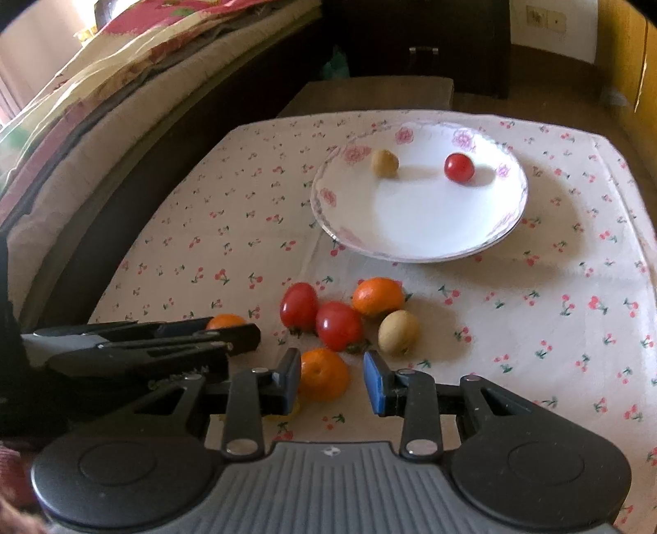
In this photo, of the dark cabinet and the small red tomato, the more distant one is the dark cabinet.
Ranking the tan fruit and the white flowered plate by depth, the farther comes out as the white flowered plate.
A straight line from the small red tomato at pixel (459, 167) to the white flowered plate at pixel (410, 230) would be 7.7 cm long.
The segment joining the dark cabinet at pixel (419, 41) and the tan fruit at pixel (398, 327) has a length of 96.3 cm.
